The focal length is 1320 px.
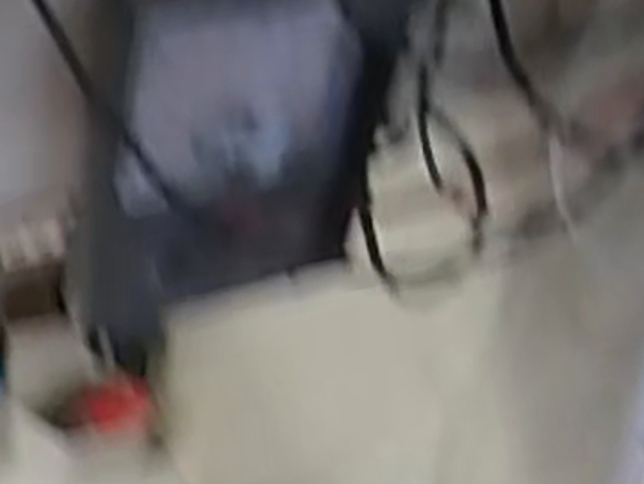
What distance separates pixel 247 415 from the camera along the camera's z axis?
2.908 ft

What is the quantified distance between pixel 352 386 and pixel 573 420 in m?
0.182

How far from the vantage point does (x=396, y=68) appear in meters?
0.504

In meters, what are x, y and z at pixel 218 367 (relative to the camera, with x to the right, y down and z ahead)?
(-0.071, 0.085, 0.903)

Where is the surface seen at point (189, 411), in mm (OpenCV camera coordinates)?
(-94, 121, 940)

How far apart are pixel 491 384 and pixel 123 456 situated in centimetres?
36.5

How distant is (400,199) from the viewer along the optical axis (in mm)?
547

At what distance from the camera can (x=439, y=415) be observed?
0.684m

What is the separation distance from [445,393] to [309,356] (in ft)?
0.482

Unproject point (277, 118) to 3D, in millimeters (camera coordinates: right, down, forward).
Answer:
(-16, -44, 478)

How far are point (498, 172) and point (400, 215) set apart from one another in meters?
0.068

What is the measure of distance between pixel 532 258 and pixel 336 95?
0.152 meters

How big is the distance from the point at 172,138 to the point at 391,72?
9.5 centimetres

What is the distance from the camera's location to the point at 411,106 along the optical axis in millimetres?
511

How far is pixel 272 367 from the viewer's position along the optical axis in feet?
2.796

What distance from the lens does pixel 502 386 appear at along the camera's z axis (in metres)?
0.640

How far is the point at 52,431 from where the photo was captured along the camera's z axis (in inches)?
35.90

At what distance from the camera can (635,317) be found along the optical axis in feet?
1.879
